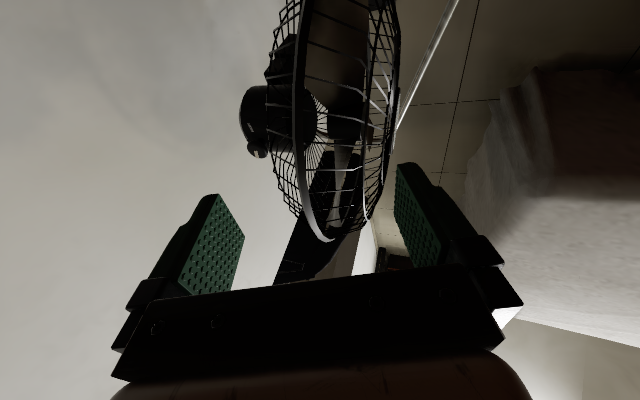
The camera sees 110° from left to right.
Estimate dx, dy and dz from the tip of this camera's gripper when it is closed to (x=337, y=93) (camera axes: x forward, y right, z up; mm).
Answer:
(105, 23, 114)

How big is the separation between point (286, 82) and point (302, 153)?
191 millimetres

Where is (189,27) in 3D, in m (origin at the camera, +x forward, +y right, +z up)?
(0.384, -0.222, 0.293)

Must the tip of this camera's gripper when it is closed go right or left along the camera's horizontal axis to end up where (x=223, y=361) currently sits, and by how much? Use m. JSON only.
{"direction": "left", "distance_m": 0.018}

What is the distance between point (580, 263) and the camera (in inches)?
31.03

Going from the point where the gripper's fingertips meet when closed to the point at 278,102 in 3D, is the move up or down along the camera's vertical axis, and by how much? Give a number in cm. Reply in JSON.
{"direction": "up", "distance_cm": 11.3}

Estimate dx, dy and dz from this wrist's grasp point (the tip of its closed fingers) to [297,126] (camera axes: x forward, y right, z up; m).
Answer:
(0.014, -0.010, 0.050)

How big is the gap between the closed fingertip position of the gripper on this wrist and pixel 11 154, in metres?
0.32

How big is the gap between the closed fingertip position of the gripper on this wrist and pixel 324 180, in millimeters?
965

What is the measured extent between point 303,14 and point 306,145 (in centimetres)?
16.3

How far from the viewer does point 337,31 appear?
0.644 feet

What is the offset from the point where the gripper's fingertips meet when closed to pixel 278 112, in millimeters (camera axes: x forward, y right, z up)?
(125, -42, 102)

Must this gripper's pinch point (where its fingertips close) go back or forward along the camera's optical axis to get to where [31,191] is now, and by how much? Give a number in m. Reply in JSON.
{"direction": "forward", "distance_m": 0.109}

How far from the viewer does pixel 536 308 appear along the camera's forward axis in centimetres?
124.2

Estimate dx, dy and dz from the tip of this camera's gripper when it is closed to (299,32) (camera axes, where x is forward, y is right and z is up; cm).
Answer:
(0.4, -0.7, 10.3)

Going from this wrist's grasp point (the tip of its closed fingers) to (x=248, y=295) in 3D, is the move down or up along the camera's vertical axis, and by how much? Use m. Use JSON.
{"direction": "down", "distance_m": 0.025}

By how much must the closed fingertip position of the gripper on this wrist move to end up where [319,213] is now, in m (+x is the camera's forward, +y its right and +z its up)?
(0.871, 0.003, -0.057)

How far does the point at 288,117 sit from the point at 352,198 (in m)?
0.18

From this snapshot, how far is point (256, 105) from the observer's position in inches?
10.42

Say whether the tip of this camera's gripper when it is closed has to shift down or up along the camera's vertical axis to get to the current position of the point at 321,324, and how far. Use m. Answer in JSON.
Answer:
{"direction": "down", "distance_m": 0.029}
